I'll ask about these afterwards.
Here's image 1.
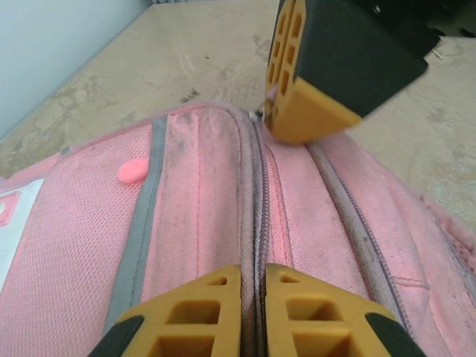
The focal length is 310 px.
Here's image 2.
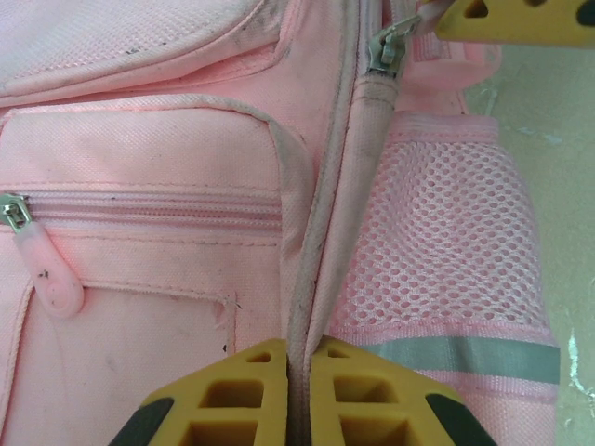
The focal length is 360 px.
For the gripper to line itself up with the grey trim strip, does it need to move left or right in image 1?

Left

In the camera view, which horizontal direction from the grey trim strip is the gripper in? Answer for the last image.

Left

